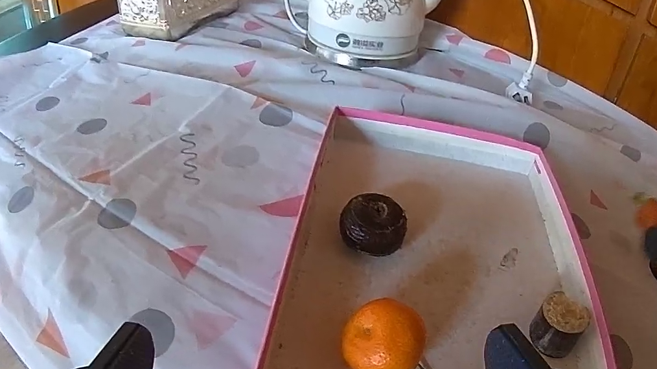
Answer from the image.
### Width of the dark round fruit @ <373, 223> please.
0.041 m

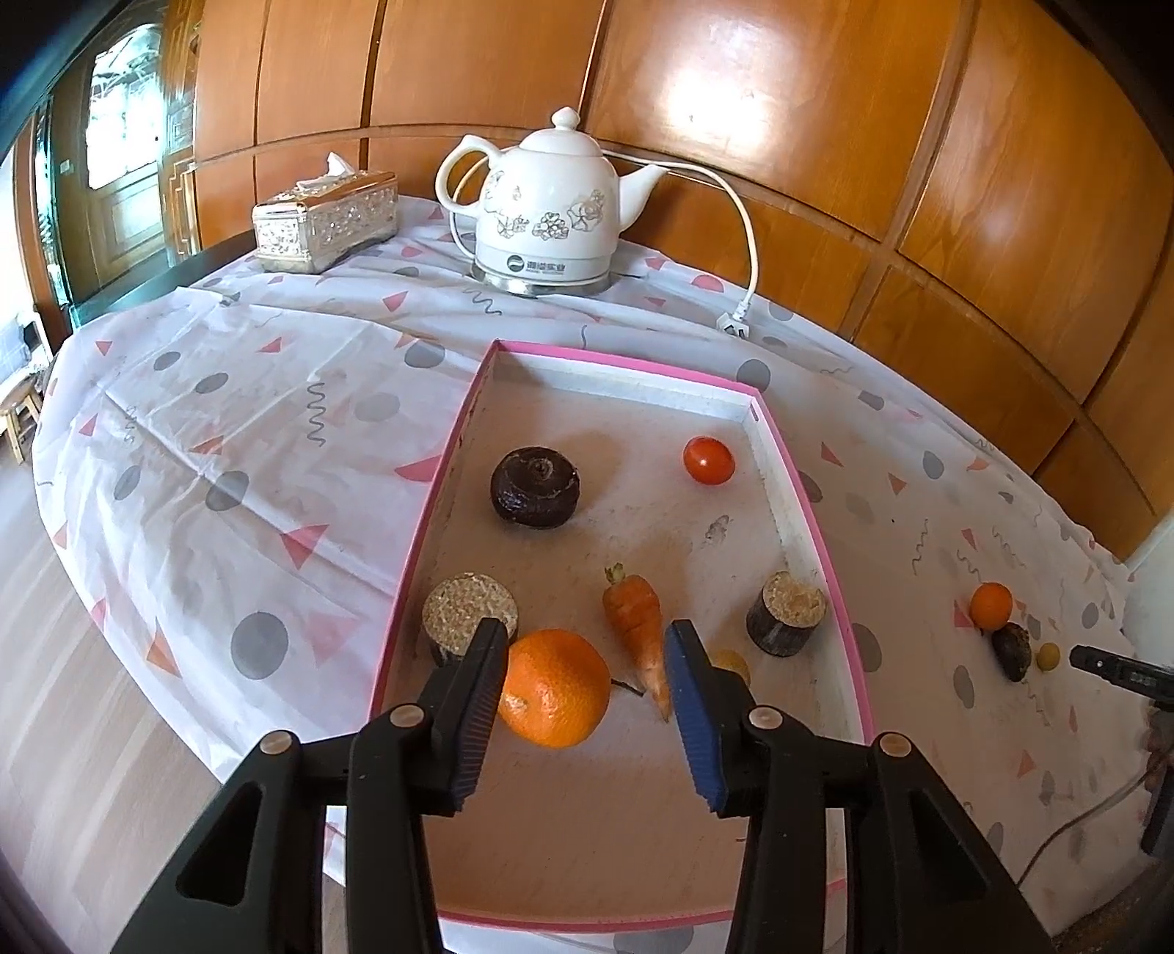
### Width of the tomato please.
0.031 m

